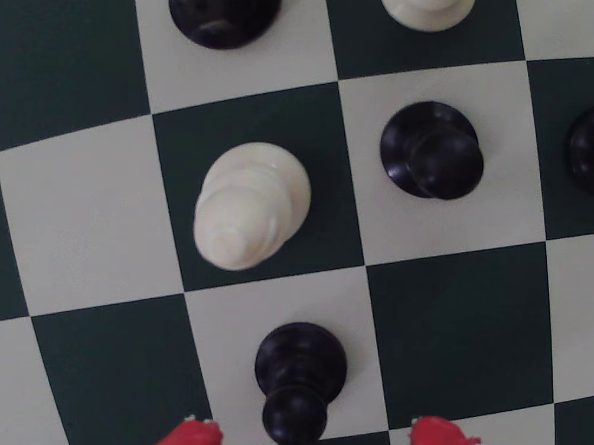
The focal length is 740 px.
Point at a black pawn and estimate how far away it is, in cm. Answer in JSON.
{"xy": [299, 361], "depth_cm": 14.1}
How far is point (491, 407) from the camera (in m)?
0.155
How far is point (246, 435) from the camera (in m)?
0.157
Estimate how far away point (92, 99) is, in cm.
13.5
